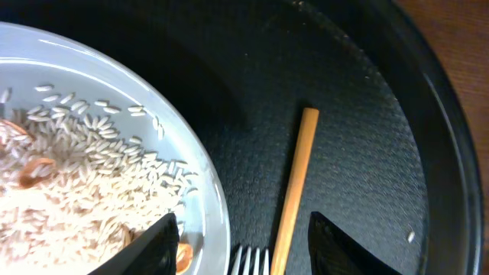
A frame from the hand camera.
The lateral move that lines the hand up with the round white plate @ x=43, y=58 is 85 mm left.
The forward distance from the fingertips along the approach axis to the round white plate is 38 mm.
The side-to-side move that centers the gripper on the black tray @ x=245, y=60 is 1 mm right.
Measured in the wrist cam image, the round white plate's vertical distance from the end effector's aim line is 57 mm up.
As far as I can tell, the black tray is 126 mm from the camera.
In this camera frame, the fingers aim at the black tray once they move up.
